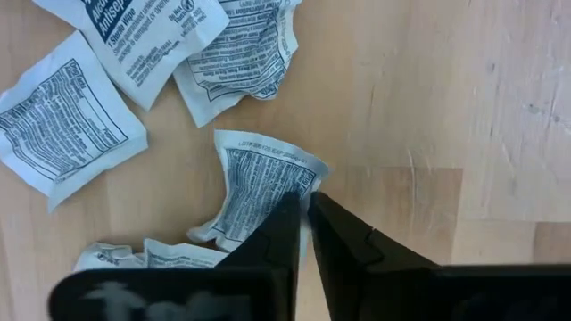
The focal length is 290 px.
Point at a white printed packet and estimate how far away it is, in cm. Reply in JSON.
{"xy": [72, 130], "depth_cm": 10.1}
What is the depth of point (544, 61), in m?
0.10
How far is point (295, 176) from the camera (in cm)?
10.6
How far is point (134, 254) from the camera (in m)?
0.11
